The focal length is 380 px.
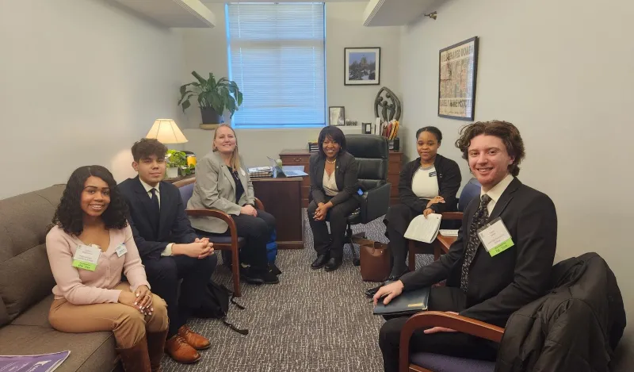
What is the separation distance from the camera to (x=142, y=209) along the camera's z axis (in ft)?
7.36

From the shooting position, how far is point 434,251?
266 cm

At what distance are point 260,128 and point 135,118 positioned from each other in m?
1.99

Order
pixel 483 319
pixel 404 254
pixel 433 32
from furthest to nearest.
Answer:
1. pixel 433 32
2. pixel 404 254
3. pixel 483 319

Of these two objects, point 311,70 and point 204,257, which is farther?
point 311,70

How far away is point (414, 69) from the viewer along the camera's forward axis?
484 centimetres

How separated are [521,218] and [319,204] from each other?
2.09 metres

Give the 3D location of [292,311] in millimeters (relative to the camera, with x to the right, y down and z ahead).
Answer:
(-175, 876, 2660)

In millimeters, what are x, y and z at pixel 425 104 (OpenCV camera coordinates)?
(1273, -954, 4441)

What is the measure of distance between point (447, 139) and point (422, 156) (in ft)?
3.30

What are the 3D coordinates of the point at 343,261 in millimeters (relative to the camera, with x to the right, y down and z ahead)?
(246, 697, 3520)

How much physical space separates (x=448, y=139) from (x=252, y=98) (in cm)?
307

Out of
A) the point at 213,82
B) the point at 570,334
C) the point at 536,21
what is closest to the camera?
the point at 570,334

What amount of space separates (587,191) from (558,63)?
701 mm

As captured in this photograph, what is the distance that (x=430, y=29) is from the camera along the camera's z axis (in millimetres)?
4188

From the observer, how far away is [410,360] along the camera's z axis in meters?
1.45

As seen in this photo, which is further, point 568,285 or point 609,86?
point 609,86

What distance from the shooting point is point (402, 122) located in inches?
217

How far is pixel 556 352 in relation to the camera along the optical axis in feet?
3.44

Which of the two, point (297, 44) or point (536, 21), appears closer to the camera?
point (536, 21)

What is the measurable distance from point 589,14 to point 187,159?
359cm

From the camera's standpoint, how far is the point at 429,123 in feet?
14.3

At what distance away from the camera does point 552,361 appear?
1.05m
